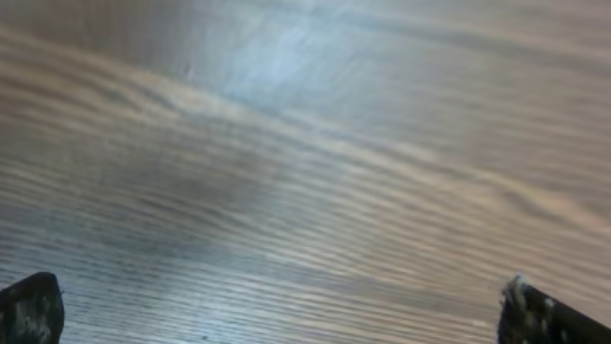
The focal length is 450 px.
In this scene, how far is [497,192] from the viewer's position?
0.814ft

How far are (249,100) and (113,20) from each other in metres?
0.065

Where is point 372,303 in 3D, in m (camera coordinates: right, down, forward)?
(0.035, 0.069, 0.244)

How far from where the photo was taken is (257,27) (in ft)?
0.633

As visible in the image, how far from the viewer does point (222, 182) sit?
206 millimetres

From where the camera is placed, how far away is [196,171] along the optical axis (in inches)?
7.92

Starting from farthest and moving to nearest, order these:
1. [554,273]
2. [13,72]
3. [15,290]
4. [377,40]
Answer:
[554,273] > [377,40] > [13,72] > [15,290]

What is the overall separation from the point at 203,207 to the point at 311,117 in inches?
2.55

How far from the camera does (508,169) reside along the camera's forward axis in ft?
0.809

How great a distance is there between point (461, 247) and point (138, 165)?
0.567 ft

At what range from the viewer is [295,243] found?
223mm

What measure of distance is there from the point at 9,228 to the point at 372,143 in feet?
0.544

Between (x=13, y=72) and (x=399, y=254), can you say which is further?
(x=399, y=254)

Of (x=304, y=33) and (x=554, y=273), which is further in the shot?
(x=554, y=273)

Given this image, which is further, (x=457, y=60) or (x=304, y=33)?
(x=457, y=60)

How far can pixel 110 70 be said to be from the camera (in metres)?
0.181

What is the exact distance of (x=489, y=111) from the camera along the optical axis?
0.234 metres

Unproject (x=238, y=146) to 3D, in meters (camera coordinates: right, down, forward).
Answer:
(-0.031, -0.012, 0.204)

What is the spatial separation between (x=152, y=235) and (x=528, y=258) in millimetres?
207

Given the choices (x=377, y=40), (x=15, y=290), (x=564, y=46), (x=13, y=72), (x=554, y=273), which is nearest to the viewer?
(x=15, y=290)

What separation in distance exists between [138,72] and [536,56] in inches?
7.76

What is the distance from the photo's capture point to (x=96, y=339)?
0.209 metres

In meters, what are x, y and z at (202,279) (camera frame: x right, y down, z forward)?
(-0.049, 0.051, 0.215)
